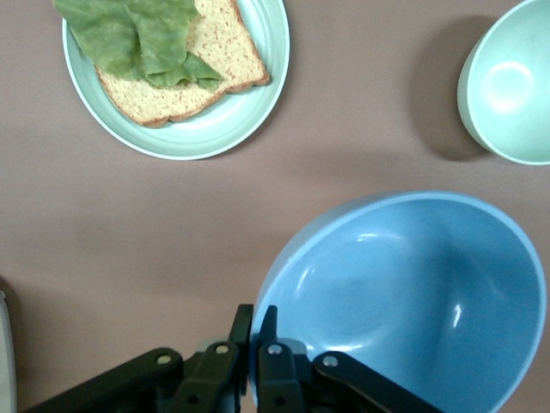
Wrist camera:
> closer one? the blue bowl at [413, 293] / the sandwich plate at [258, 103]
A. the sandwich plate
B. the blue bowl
B. the blue bowl
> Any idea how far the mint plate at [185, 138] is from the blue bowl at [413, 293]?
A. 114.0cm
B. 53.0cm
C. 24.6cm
C. 24.6cm
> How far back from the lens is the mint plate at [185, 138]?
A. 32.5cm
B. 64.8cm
A. 32.5cm
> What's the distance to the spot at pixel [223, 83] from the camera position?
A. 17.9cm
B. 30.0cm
B. 30.0cm
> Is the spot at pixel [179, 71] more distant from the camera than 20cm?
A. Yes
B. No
A. Yes
